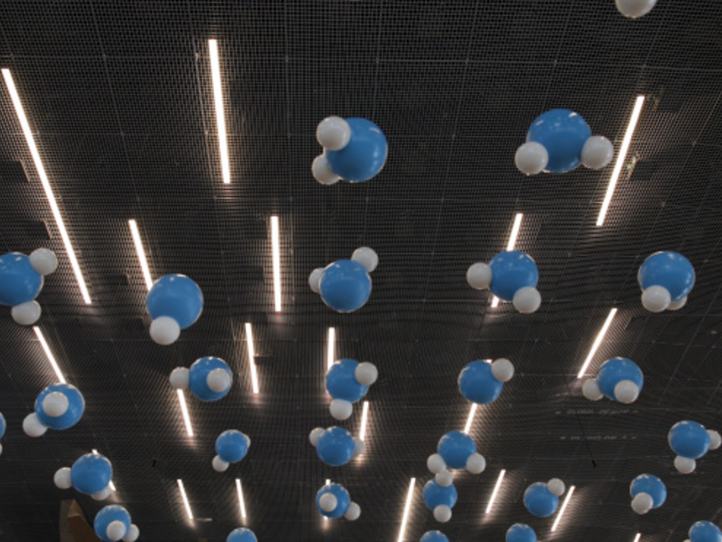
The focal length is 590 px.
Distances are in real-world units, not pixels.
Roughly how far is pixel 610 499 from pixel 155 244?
24.4ft

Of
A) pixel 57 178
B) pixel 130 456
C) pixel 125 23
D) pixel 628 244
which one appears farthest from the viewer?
pixel 130 456

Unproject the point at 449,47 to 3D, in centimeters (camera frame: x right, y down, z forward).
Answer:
(63, -161, 438)

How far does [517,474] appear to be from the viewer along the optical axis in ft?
27.3

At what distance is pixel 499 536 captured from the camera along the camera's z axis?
939cm

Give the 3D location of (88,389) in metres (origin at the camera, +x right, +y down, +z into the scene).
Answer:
(-3.17, 1.38, 6.70)

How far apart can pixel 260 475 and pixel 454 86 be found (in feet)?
18.8

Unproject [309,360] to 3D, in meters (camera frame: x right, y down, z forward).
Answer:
(-0.58, 0.99, 6.53)

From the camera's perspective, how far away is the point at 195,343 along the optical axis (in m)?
6.26

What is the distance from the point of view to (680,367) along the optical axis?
7.04 metres

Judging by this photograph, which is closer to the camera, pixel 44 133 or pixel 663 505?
pixel 44 133

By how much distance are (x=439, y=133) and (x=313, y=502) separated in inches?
226

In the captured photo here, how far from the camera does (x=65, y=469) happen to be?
6.50 metres

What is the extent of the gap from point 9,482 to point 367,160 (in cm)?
751

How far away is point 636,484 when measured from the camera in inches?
251

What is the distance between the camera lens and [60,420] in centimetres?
445

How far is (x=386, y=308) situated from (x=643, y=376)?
3044 millimetres

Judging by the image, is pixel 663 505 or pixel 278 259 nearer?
pixel 278 259

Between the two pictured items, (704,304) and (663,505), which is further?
(663,505)

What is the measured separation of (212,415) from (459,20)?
5.16m

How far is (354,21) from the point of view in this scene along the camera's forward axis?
4.21 metres

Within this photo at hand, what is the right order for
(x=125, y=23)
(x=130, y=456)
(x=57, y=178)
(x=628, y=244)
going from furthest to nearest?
(x=130, y=456) → (x=628, y=244) → (x=57, y=178) → (x=125, y=23)

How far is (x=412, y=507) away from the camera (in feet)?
28.6
